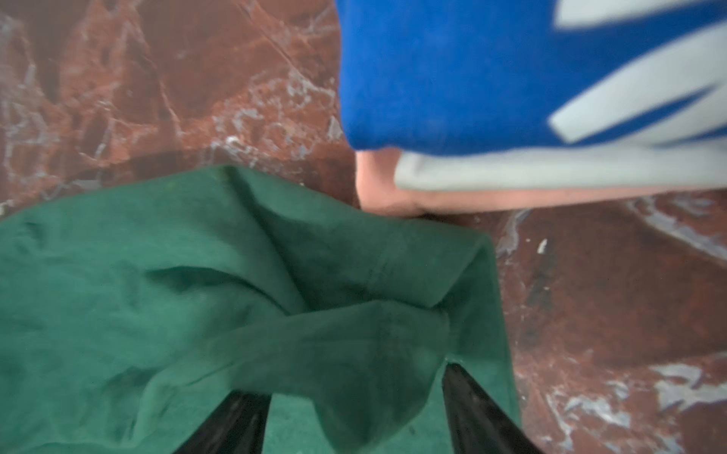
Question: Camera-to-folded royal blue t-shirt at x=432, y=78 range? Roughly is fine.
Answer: 4 centimetres

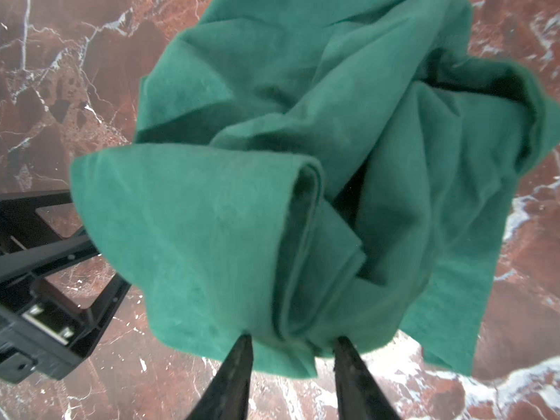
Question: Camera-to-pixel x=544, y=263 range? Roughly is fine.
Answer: 13 centimetres

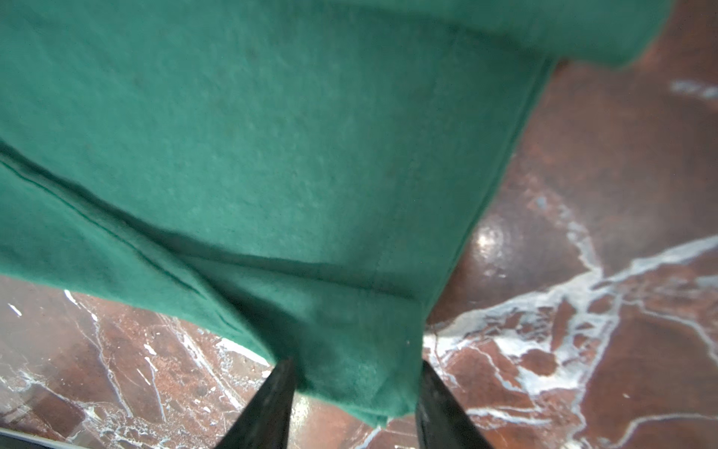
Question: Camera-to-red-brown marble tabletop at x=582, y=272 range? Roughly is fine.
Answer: 8 centimetres

